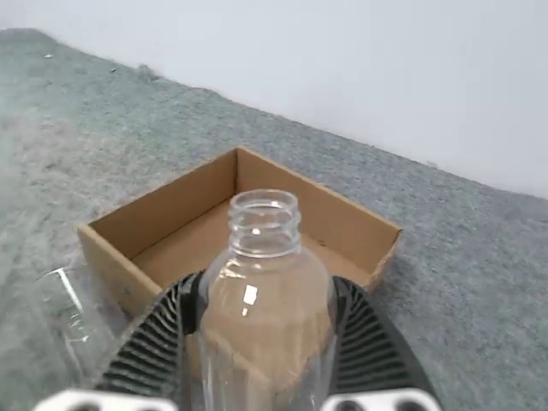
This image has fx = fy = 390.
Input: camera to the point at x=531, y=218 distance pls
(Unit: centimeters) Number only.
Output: 40.9
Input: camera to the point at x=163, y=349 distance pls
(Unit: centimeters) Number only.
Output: 9.3
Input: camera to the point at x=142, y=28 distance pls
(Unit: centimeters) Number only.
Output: 56.3
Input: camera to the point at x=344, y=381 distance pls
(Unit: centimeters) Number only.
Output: 8.4
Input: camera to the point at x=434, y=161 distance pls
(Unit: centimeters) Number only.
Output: 46.6
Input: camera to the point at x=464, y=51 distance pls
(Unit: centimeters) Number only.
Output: 38.2
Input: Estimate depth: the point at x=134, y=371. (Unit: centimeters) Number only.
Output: 8.5
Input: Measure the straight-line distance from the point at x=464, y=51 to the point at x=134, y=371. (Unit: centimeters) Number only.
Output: 41.0
